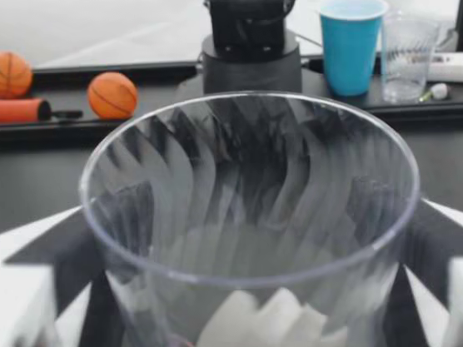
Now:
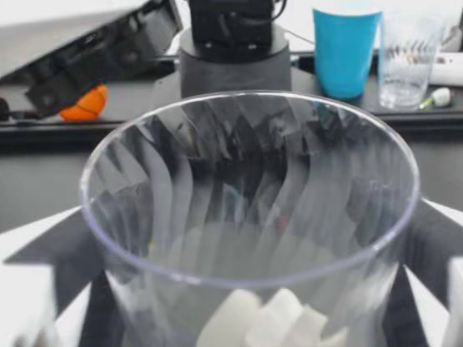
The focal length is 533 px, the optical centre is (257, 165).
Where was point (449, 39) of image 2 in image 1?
[446, 40]
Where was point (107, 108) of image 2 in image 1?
[138, 108]
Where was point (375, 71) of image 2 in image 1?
[379, 71]
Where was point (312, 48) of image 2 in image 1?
[321, 51]
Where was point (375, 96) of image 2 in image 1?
[378, 92]
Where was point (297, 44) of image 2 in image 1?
[307, 47]
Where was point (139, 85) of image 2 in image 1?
[165, 88]
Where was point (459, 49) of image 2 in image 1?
[455, 49]
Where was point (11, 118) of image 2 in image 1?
[54, 117]
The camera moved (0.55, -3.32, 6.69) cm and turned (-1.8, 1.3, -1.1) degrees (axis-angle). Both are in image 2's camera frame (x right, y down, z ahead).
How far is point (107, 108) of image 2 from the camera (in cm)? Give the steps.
In image 1: (138, 108)
Lens distortion: small
Corrected for the turn = (138, 108) rotated by (1.8, -1.3, 1.1) degrees = (126, 88)
Parallax in y = 88 - 108 = -20 px
Pixels from centre = 88 - 165 = -77 px
Depth = (focal length · move down - pixels from centre · move ahead) / parallax = (533 · (-3.32) - (-77) · 6.69) / (-20) = (-1769.56 - (-515.13)) / (-20) = -1254.43 / (-20) = 62.7 cm
